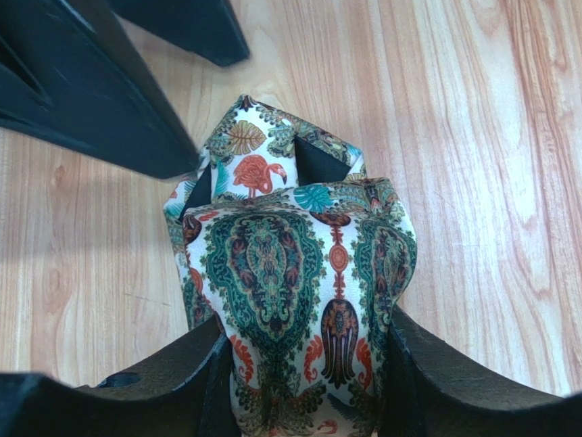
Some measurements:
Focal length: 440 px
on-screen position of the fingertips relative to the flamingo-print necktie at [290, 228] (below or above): below
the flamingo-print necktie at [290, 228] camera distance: 107mm
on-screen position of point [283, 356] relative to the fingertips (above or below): below
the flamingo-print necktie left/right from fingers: 5mm to the left
